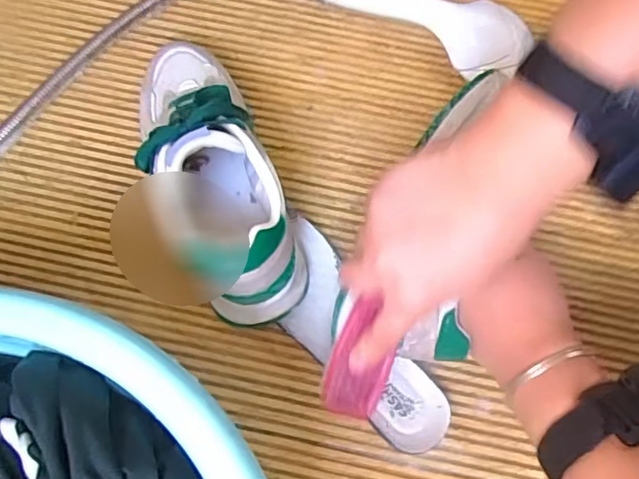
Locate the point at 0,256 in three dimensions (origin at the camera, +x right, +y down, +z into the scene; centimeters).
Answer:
(-26.3, 1.4, 46.0)

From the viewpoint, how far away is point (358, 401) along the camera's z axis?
376 millimetres

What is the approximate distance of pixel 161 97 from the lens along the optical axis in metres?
0.442

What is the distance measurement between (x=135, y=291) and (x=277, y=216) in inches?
5.99

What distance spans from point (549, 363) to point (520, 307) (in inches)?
1.53

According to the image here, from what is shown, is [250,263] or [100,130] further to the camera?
[100,130]

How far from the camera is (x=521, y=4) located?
53.4 cm

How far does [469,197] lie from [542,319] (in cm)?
10.2

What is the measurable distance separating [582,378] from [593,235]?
0.684ft

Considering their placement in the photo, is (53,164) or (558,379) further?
(53,164)

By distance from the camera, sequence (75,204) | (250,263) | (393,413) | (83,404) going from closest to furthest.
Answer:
(83,404)
(250,263)
(393,413)
(75,204)

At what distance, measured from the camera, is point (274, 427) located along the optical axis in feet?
1.431

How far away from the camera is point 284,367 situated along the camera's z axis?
0.447m

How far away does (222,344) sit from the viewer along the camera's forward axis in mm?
452

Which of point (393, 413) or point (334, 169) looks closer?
point (393, 413)

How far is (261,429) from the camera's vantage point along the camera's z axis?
0.436 m

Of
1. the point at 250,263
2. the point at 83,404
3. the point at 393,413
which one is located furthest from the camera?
the point at 393,413

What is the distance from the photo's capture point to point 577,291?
470 millimetres

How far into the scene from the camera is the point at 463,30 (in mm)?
504

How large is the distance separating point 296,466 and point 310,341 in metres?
0.096

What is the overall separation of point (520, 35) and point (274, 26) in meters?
0.224

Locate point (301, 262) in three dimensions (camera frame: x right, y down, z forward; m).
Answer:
(-0.014, 0.018, 0.440)

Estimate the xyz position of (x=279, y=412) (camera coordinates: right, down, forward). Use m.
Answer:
(-0.031, 0.136, 0.438)
